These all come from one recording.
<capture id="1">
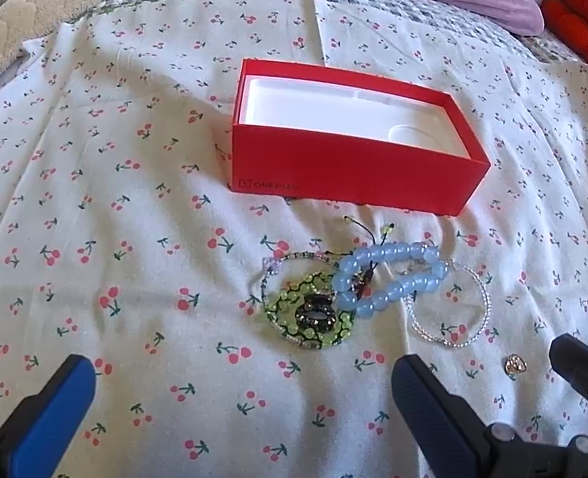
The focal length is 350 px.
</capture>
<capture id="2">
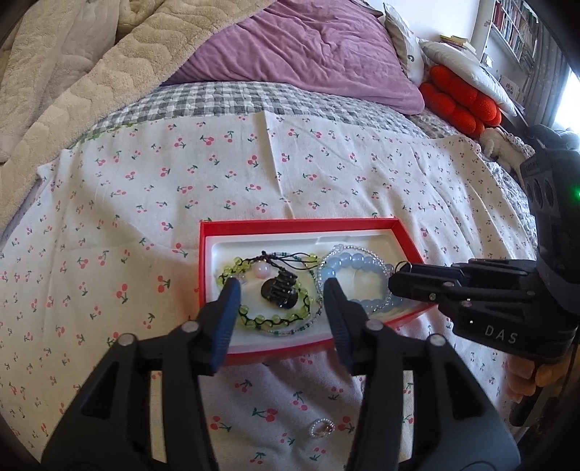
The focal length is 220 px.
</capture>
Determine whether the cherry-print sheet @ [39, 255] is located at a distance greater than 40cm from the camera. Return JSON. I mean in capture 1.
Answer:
{"answer": false}
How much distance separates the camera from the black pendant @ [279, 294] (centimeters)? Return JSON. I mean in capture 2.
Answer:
{"answer_cm": 13.6}
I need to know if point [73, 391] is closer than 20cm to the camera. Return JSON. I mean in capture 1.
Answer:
{"answer": true}
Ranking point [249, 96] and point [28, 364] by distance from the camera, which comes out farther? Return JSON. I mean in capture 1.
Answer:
{"answer": "point [249, 96]"}
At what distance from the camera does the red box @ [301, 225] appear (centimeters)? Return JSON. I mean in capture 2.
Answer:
{"answer_cm": 17.1}
